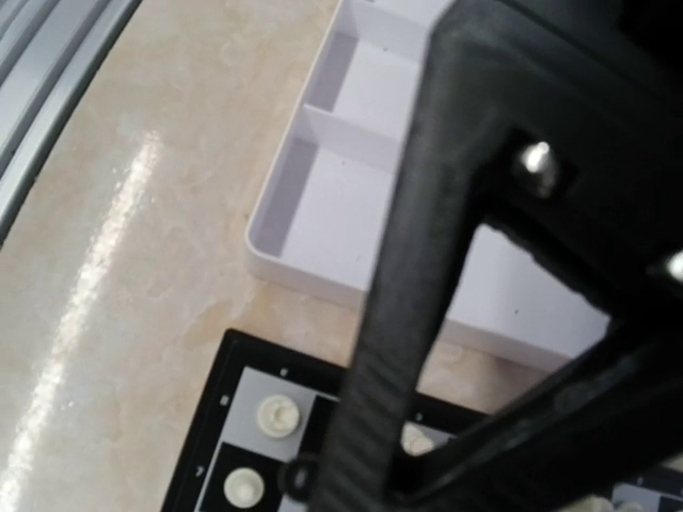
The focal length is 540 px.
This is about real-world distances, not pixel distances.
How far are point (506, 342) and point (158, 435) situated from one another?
162 mm

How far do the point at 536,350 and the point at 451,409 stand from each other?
0.048m

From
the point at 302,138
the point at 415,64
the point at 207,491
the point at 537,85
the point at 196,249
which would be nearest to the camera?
the point at 537,85

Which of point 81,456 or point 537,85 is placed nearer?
point 537,85

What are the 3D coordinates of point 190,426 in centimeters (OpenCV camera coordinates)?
(-6.1, 7.1, 21.8)

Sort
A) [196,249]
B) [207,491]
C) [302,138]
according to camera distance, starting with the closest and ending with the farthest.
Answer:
[207,491] < [196,249] < [302,138]

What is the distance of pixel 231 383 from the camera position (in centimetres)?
22.6

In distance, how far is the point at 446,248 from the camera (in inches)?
2.56

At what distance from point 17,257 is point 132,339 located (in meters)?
0.071

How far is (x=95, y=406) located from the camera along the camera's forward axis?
0.226m

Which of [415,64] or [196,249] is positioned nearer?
[196,249]

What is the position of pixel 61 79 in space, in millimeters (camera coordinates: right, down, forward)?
(-150, -96, 270)

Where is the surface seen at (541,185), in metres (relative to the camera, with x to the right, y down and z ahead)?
(0.024, -0.009, 0.062)

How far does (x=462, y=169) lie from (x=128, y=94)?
25.9 cm

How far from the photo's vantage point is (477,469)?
7.0 centimetres

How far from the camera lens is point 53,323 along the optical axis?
0.233 metres

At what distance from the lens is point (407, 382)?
0.070 m

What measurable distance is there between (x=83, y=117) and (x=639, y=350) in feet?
0.909

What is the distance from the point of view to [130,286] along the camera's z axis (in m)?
0.246

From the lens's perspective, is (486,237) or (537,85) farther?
(486,237)

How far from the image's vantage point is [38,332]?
0.231m

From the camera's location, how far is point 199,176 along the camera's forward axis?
26.9 cm

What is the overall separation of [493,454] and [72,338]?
21.6 centimetres
